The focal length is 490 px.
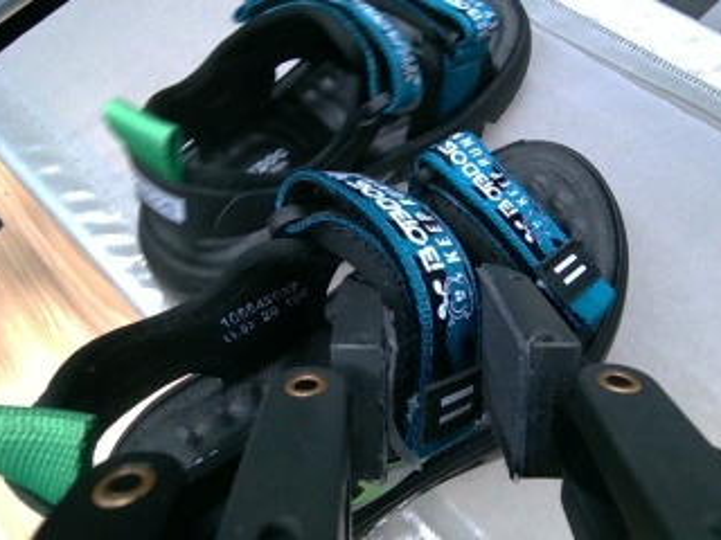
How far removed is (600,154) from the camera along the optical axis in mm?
214

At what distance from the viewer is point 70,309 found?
0.428 m

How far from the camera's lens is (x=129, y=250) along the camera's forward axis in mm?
214

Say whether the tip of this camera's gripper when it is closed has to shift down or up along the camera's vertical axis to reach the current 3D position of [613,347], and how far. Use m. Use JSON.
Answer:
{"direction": "down", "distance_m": 0.024}

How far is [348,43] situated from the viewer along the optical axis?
15.6 cm

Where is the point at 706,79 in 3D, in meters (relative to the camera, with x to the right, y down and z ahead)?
(0.159, -0.088, 0.214)

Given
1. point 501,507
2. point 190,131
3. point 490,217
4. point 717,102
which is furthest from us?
point 717,102

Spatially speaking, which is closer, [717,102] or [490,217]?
[490,217]

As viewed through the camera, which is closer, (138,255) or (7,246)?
(138,255)

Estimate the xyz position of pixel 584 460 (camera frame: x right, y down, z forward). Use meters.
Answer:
(0.030, 0.025, 0.063)

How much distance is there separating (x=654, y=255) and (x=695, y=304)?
2.5 centimetres

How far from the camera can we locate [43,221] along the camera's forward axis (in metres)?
0.466

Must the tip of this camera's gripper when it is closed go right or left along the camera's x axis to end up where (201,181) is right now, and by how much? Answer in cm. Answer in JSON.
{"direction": "left", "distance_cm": 6.1}

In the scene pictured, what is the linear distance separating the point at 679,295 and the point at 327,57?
0.178m

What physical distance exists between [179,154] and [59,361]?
13.95 inches

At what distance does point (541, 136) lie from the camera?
0.220 m

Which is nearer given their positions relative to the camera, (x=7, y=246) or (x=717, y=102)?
(x=717, y=102)

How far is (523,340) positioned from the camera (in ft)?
0.230

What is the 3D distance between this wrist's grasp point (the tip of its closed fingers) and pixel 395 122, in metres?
0.110

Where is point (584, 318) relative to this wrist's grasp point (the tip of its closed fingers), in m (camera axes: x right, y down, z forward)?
(0.035, 0.005, -0.003)

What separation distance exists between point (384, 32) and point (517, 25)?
9.1 cm

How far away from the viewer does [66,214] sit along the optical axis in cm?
22.4

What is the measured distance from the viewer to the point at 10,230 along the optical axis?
0.467 m

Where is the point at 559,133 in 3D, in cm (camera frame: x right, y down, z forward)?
(9.2, -6.3, 21.9)

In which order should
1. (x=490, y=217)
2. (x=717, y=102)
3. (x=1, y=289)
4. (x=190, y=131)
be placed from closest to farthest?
1. (x=490, y=217)
2. (x=190, y=131)
3. (x=717, y=102)
4. (x=1, y=289)

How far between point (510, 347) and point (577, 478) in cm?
2.0

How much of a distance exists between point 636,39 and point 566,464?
234 millimetres
